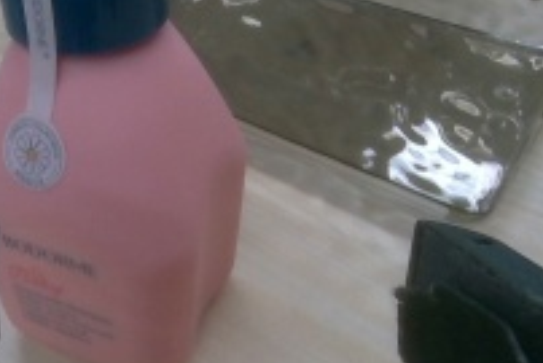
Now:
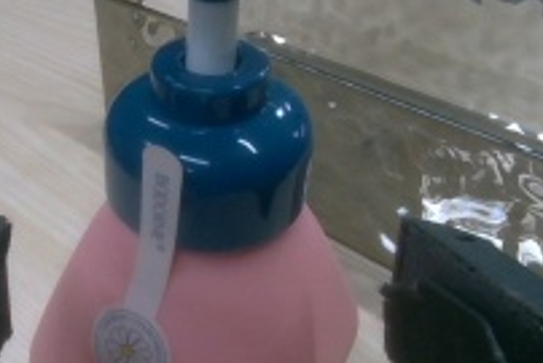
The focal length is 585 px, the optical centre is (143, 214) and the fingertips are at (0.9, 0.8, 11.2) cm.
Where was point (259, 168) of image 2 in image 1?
out of view
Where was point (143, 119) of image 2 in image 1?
out of view
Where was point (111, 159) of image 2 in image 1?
out of view
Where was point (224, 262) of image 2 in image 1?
[99, 62]
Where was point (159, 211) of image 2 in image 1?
[39, 18]
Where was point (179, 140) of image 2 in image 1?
out of view
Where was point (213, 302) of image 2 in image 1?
[96, 100]
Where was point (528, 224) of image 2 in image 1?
[429, 99]
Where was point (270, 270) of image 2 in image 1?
[141, 71]
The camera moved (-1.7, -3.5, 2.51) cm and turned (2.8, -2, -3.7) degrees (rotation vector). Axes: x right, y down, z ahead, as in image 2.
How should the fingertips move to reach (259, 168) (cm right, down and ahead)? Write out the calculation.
Same point in image 1: out of view, so can't triangulate
Estimated depth ≈ 9.5 cm
Right of the camera = (x - centre x) · depth / focal length = (259 - 143) · 9.5 / 585 = 1.9 cm
Down from the camera = (y - centre y) · depth / focal length = (168 - 214) · 9.5 / 585 = -0.7 cm
Offset = (right, down, depth) - fingertips = (1.9, -0.7, 9.5) - (0.9, 0.8, 11.2) = (1.0, -1.5, -1.7) cm
Is that point where the fingertips would close? no
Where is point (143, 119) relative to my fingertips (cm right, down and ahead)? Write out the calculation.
Same point in image 1: out of view, so can't triangulate
Estimated depth ≈ 9.8 cm
Right of the camera = (x - centre x) · depth / focal length = (143 - 143) · 9.8 / 585 = 0.0 cm
Down from the camera = (y - centre y) · depth / focal length = (119 - 214) · 9.8 / 585 = -1.6 cm
Offset = (right, down, depth) - fingertips = (0.0, -1.6, 9.8) - (0.9, 0.8, 11.2) = (-0.9, -2.4, -1.4) cm
Is that point where the fingertips would close? no
